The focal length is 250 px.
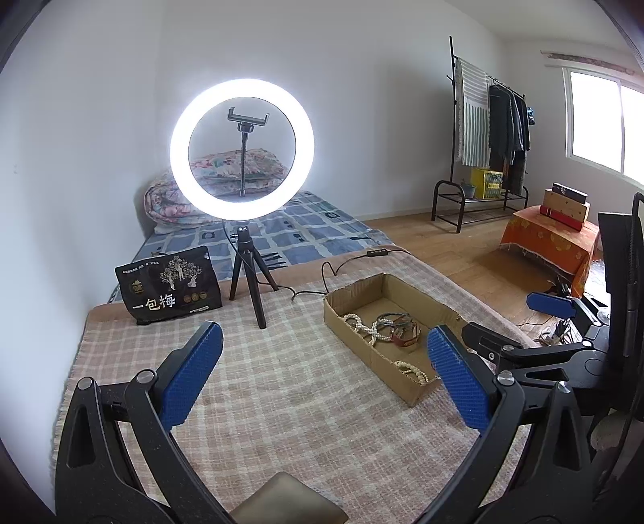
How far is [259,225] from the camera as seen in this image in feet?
3.594

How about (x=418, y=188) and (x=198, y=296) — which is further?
(x=418, y=188)

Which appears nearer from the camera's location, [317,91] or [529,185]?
[317,91]

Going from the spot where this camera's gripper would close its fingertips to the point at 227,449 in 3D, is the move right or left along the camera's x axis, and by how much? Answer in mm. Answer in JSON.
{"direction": "left", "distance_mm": 130}

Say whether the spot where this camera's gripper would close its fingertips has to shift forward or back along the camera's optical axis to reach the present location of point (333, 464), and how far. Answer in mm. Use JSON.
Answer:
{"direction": "forward", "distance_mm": 102}

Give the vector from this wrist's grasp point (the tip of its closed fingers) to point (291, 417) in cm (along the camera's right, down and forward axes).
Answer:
(-4.5, 20.0, 17.1)

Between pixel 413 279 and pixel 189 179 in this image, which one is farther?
pixel 413 279

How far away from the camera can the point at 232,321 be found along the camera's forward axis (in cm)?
49.7

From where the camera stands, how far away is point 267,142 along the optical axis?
151.8 cm

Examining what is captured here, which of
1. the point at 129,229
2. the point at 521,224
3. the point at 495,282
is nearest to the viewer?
the point at 129,229

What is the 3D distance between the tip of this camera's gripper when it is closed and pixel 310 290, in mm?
474

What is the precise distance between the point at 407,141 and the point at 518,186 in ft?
4.285

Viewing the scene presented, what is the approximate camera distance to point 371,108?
166.4 centimetres

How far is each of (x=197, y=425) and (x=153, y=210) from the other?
102.4 centimetres

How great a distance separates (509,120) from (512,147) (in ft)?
0.869

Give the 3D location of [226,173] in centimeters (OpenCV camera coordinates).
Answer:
(-44.6, -37.4, 104.8)

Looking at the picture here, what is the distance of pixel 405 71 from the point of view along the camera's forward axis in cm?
159.2

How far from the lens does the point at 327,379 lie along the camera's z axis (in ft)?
1.198

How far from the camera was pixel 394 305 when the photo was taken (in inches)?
20.72

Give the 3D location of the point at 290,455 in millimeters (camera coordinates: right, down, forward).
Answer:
(-42, 263, 244)

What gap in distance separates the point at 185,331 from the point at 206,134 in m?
1.338

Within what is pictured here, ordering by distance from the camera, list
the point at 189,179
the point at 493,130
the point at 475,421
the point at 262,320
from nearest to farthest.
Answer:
the point at 475,421
the point at 189,179
the point at 262,320
the point at 493,130

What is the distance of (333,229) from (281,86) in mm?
1131

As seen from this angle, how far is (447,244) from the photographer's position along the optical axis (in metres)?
1.617

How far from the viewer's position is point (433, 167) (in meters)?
2.104

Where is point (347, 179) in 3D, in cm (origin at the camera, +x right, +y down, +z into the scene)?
(19.5, -58.2, 185.9)

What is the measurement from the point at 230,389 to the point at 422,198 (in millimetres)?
2290
